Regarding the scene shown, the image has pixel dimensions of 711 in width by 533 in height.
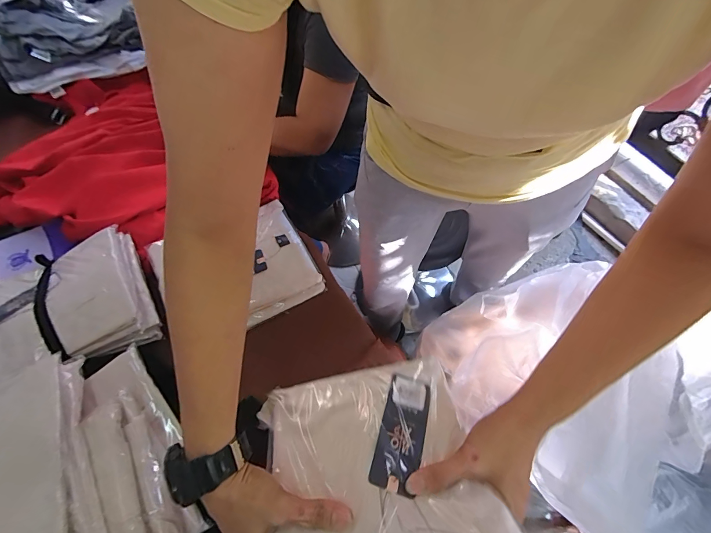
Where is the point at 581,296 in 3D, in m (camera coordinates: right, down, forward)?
(0.415, 0.055, 0.619)

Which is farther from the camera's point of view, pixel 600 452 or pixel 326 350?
pixel 326 350

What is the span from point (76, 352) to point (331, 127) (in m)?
0.612

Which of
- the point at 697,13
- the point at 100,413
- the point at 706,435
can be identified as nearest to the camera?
the point at 697,13

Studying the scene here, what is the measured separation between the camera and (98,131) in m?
0.759

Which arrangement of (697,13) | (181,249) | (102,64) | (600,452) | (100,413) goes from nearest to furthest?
(697,13) < (181,249) < (600,452) < (100,413) < (102,64)

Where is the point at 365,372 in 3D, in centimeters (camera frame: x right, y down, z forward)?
(1.2, 12.9, 41.4)

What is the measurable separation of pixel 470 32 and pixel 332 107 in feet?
1.828

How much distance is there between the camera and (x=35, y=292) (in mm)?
574

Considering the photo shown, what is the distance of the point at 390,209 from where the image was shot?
1.935 ft

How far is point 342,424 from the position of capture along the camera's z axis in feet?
1.193

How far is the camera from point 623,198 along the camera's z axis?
1.369m

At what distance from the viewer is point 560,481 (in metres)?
0.373

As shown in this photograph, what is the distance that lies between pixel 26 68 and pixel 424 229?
1.005 metres

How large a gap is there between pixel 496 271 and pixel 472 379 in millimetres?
236

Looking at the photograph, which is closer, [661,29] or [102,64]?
[661,29]

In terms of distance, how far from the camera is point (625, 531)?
31.7 centimetres

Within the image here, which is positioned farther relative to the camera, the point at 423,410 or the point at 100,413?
the point at 100,413

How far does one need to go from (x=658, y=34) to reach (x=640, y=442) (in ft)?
1.214

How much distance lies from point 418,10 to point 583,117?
157mm

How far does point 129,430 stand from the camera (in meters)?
0.444

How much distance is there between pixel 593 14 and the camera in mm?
192

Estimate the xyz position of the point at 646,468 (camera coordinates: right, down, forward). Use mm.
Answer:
(292, 203, 337)
